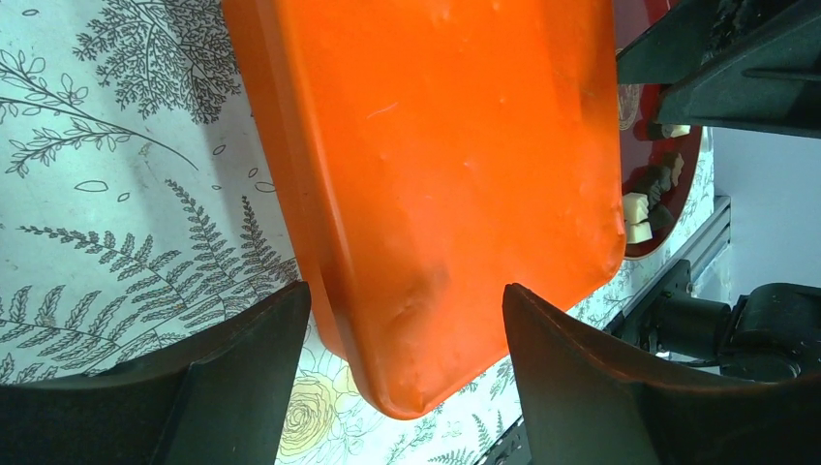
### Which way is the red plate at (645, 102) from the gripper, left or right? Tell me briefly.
In this image, the red plate at (645, 102) sits on the gripper's right.

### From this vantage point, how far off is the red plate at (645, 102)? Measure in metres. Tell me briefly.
From the viewpoint of this photo, the red plate at (645, 102) is 0.403 metres away.

